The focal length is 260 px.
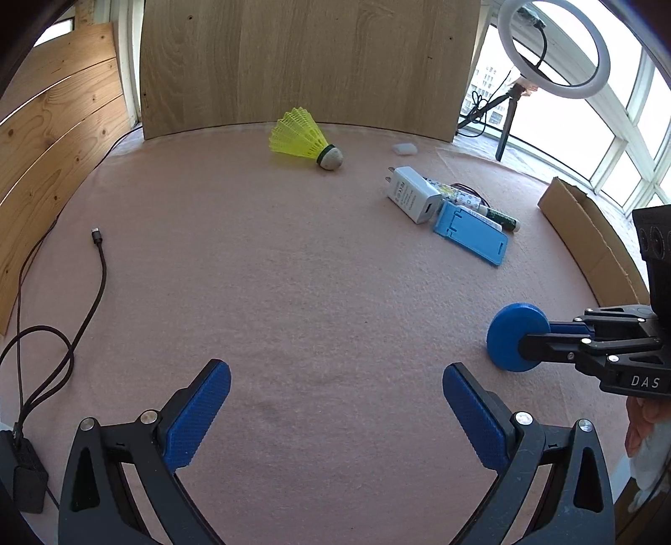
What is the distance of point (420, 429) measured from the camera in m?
0.13

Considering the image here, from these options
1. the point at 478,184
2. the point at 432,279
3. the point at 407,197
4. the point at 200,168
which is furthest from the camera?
the point at 478,184

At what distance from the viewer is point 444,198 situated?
0.25 m

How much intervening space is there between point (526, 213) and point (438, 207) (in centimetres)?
19.4

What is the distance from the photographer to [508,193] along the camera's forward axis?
0.32 metres

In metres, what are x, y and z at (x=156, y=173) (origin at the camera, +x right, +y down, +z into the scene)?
(-0.221, -0.137, 0.237)

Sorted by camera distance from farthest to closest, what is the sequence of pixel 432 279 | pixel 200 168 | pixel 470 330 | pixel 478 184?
1. pixel 478 184
2. pixel 200 168
3. pixel 432 279
4. pixel 470 330

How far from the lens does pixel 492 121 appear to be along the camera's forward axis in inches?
18.90

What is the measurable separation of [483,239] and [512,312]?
104mm

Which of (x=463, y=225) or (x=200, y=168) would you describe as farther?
(x=200, y=168)

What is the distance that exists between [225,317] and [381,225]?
150 millimetres

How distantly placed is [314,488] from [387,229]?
7.97 inches

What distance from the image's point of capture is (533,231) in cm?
27.5

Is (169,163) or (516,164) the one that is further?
(516,164)

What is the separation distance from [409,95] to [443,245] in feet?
0.99

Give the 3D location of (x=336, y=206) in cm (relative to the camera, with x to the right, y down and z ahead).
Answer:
(0.0, -7.3, 22.9)

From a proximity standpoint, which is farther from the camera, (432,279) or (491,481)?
(432,279)

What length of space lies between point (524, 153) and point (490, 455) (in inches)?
31.92

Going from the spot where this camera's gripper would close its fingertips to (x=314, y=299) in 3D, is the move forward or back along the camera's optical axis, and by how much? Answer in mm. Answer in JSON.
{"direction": "forward", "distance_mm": 41}

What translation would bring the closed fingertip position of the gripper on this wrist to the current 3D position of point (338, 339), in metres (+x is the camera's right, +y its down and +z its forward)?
(0.001, -0.001, 0.027)

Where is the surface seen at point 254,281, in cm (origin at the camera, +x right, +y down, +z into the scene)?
(-5.7, -0.3, 17.2)

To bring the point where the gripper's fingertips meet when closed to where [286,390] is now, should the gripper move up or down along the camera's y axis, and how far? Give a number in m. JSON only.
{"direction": "down", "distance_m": 0.024}

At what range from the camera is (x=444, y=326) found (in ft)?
0.57

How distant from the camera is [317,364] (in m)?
0.15

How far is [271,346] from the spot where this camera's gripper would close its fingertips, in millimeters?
43

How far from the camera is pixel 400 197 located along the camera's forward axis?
0.758ft

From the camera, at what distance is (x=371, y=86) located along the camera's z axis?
316 millimetres
